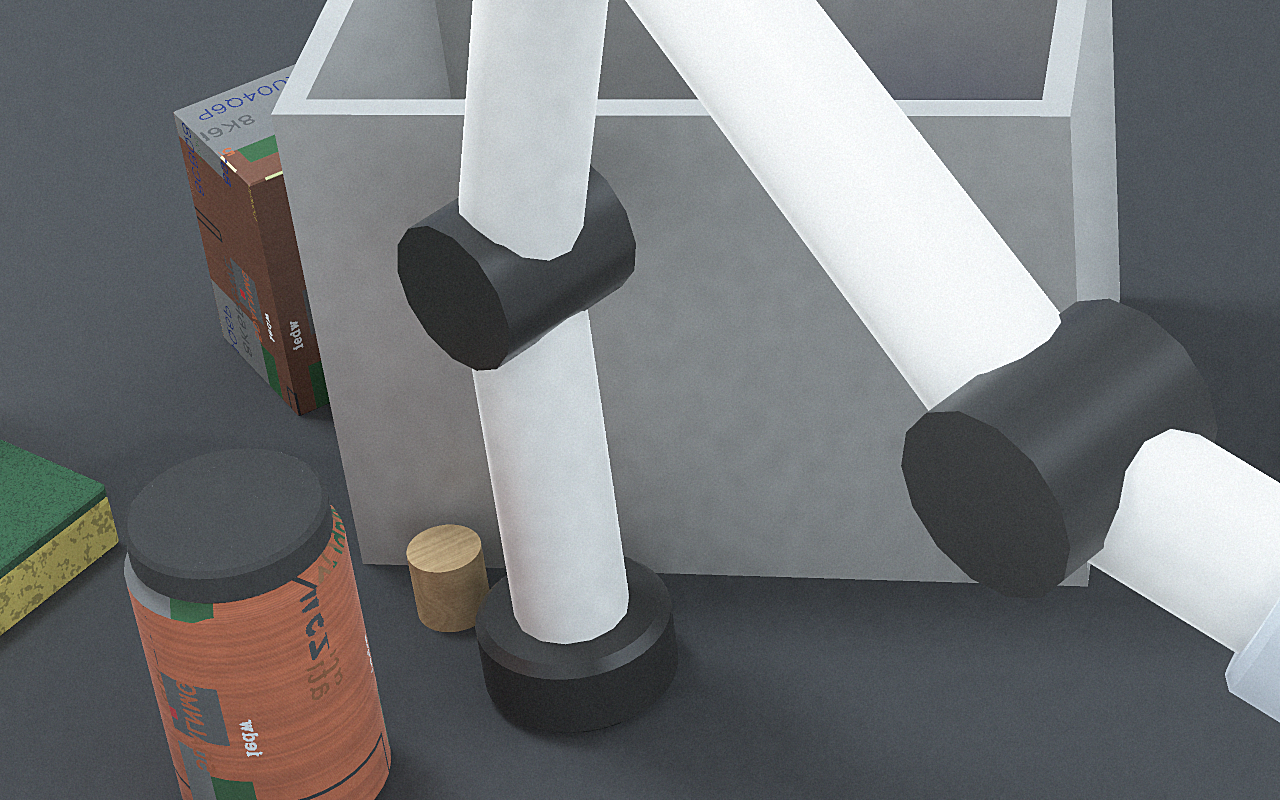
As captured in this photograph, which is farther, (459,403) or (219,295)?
(219,295)

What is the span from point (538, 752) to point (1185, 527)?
0.45 meters

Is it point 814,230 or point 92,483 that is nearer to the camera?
point 814,230

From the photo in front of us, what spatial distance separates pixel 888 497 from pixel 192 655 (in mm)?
290

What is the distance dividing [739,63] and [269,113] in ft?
1.72

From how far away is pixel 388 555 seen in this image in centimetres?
137.7

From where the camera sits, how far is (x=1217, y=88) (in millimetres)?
1606

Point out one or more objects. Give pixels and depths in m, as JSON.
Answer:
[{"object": "cylinder", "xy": [447, 576], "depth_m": 1.324}]

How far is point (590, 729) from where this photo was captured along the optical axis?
1.28 m

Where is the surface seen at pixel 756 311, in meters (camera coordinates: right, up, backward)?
(0.044, 0.034, -1.268)

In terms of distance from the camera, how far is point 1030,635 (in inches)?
51.21

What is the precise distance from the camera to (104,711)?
1.32 metres

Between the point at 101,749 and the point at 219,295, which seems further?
the point at 219,295

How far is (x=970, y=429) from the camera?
87.5 centimetres

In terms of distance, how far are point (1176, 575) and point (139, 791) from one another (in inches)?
21.07

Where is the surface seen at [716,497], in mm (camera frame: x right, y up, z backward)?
(31, -39, -1327)

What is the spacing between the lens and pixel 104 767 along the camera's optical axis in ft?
4.26

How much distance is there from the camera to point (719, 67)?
0.96 meters
